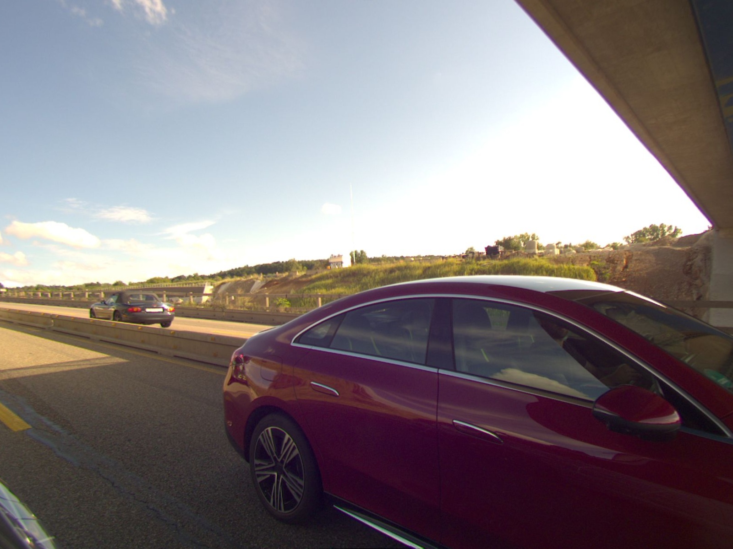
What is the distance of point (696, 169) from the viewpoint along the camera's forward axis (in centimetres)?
2115

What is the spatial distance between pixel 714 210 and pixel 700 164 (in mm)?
14998

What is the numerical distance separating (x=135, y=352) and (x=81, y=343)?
2613 mm

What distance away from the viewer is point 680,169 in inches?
836

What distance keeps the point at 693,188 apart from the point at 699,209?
778 centimetres

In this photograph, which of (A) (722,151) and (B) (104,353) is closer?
(B) (104,353)

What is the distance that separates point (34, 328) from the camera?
15377mm

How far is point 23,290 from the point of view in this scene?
53.3 meters

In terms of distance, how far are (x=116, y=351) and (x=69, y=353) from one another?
0.92 m

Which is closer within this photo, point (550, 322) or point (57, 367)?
point (550, 322)

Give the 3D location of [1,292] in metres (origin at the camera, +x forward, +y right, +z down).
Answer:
(51.97, -41.19, 2.00)

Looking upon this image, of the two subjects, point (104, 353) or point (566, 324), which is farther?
point (104, 353)

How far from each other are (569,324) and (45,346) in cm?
1194

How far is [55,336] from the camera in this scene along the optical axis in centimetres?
1289

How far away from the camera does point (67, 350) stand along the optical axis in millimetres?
10114

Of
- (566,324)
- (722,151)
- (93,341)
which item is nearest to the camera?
(566,324)

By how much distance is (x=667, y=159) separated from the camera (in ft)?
63.7

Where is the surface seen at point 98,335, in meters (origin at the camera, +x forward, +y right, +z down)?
(11.76, -6.86, 1.52)

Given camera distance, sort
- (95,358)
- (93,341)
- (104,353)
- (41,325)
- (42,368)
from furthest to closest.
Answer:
(41,325) > (93,341) > (104,353) > (95,358) > (42,368)

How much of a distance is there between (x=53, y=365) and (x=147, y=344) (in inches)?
72.1

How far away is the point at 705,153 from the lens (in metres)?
18.7

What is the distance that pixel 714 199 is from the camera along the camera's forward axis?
91.8ft

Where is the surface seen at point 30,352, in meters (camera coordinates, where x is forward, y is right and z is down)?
(9.85, -7.18, 1.64)
